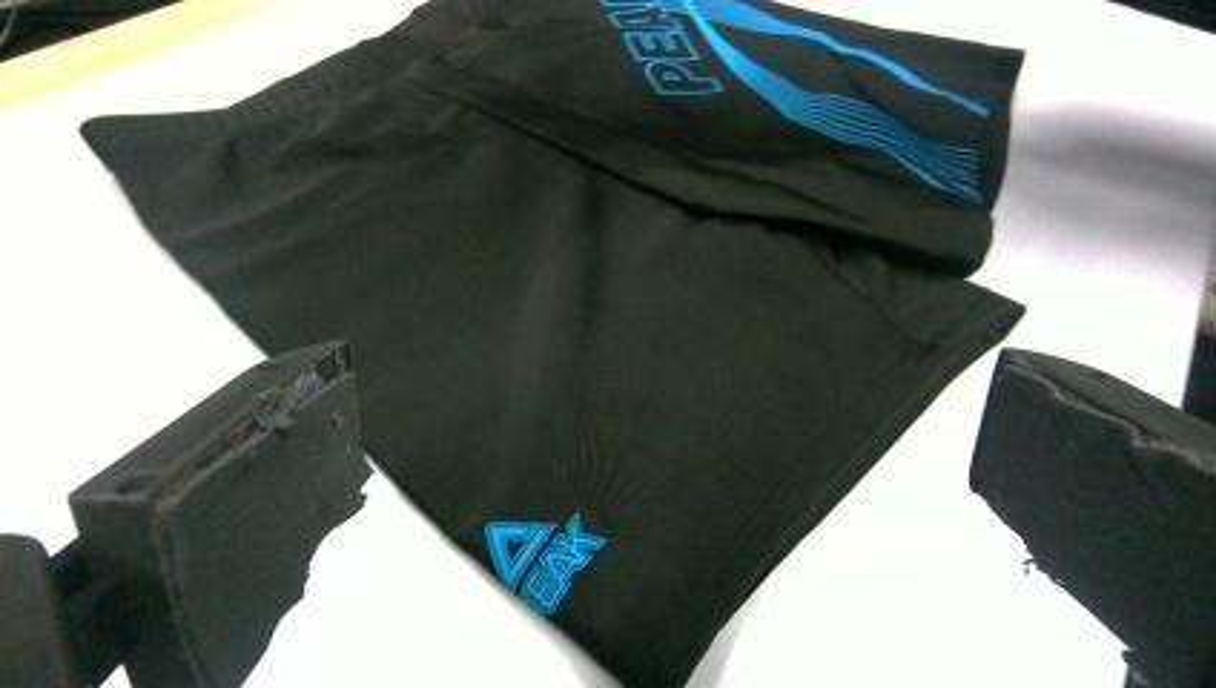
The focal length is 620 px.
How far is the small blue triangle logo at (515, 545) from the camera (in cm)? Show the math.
Physical size ≈ 1.6 cm
Edges: (489, 528), (535, 558)
Apparent size = sqrt((535 - 489)^2 + (558 - 528)^2) = 55 px
Depth = focal length * physical size / apparent size = 620 * 1.6 / 55 = 18.0 cm
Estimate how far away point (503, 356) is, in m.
0.217
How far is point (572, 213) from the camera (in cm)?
26.2
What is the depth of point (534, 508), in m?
0.180
